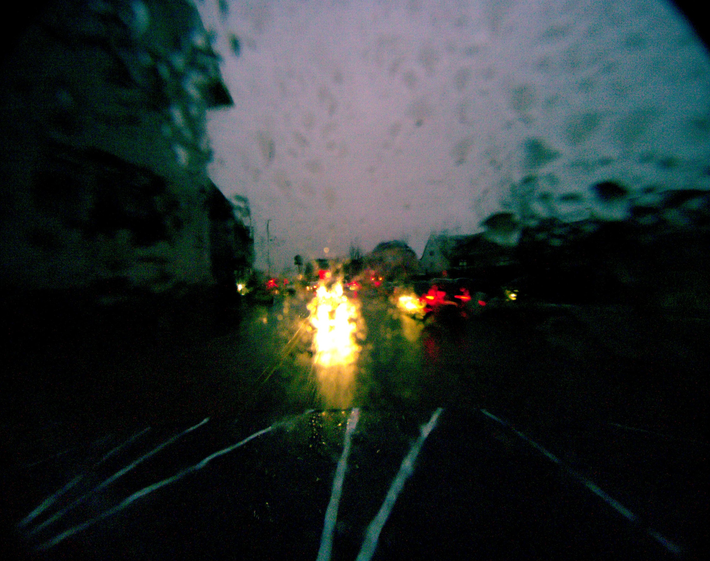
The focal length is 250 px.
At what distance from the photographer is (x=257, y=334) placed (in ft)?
25.8

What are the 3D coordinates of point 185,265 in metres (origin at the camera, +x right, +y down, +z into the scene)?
(-3.91, -0.41, 5.68)

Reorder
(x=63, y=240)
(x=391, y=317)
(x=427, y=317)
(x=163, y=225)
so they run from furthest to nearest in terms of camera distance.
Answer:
1. (x=391, y=317)
2. (x=427, y=317)
3. (x=163, y=225)
4. (x=63, y=240)

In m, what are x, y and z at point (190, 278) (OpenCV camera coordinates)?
(-3.88, -0.10, 5.84)

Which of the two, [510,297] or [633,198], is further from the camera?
[633,198]

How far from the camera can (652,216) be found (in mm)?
25770

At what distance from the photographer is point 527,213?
9.83 m

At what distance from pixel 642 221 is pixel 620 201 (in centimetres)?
1096

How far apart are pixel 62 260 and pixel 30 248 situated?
0.35 meters

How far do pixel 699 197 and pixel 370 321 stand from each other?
155ft

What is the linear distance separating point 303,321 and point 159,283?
21.0 feet

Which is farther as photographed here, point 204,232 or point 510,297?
point 510,297

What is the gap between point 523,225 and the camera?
366 inches

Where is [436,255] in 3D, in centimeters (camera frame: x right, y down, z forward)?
(2064, -704, 6424)

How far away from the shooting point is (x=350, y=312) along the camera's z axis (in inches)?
533

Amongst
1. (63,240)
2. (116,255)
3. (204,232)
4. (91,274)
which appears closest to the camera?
(63,240)

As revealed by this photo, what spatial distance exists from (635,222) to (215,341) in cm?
3664

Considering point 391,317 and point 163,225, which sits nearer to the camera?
point 163,225

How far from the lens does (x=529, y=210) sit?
939 cm

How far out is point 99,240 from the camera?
13.6 ft

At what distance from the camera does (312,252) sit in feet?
169

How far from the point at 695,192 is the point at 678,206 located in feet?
13.0

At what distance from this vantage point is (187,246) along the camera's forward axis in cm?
577
